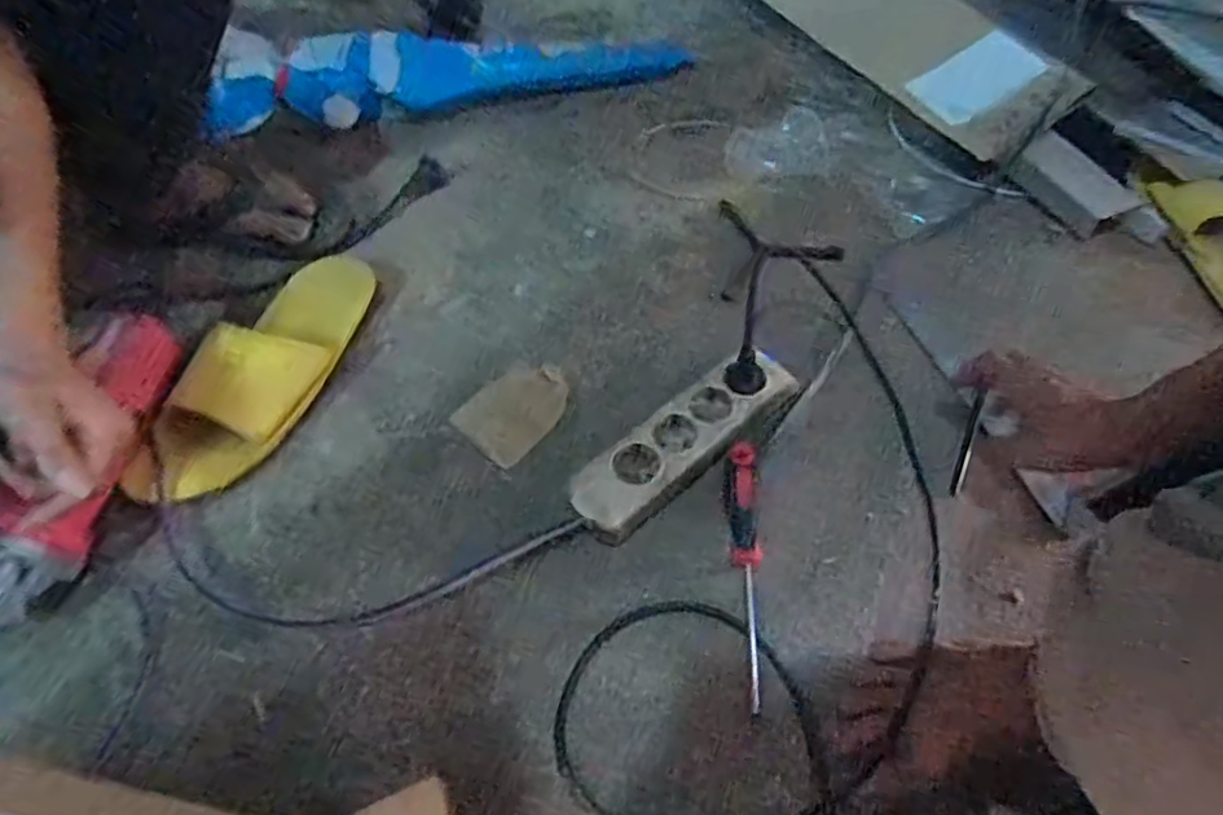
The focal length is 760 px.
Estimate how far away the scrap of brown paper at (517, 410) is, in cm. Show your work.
Edges: (475, 447), (558, 367)
True size across the view ~ 10.2 cm
Size in the image = sqrt((558 - 475)**2 + (447 - 367)**2) = 115 px
Depth = focal length * true size / size in the image = 760 * 10.2 / 115 = 67.4 cm
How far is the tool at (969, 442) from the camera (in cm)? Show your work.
Edges: (984, 388), (954, 497)
True size across the view ~ 10.0 cm
Size in the image = sqrt((984 - 954)**2 + (497 - 388)**2) = 113 px
Depth = focal length * true size / size in the image = 760 * 10.0 / 113 = 67.3 cm
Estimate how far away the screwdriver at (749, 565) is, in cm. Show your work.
Edges: (738, 442), (752, 716)
True size across the view ~ 21.3 cm
Size in the image = sqrt((752 - 738)**2 + (716 - 442)**2) = 274 px
Depth = focal length * true size / size in the image = 760 * 21.3 / 274 = 59.1 cm
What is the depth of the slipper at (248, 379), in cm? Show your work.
Edges: (335, 255), (176, 502)
True size across the view ~ 25.5 cm
Size in the image = sqrt((335 - 176)**2 + (502 - 255)**2) = 294 px
Depth = focal length * true size / size in the image = 760 * 25.5 / 294 = 65.9 cm
